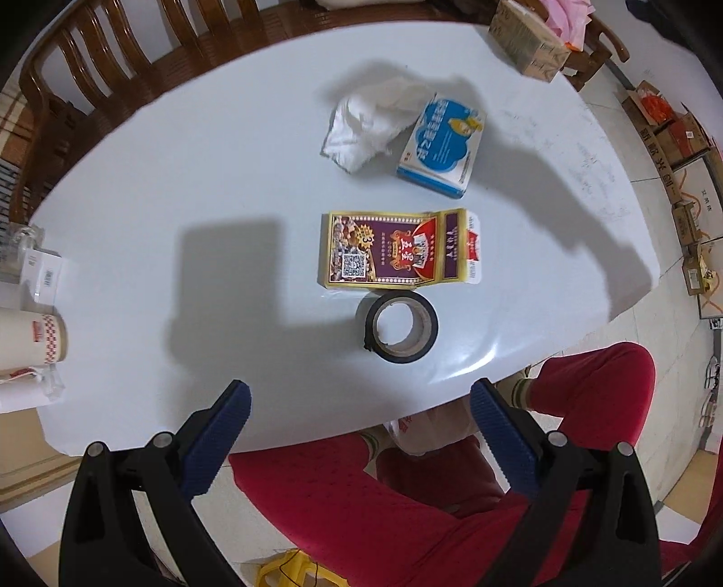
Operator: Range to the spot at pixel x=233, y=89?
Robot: Close to 0.236 meters.
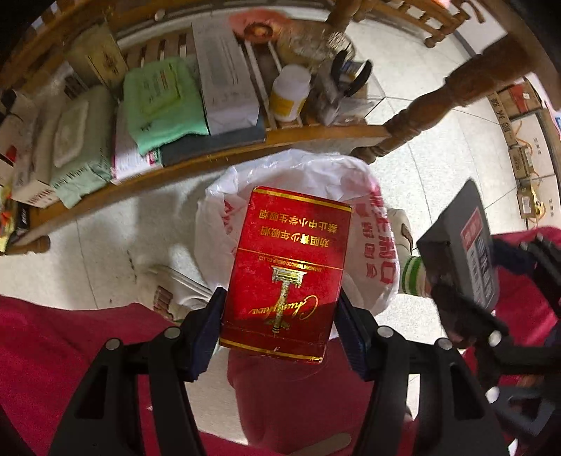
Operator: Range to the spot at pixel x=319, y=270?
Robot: Close to 0.101 meters.
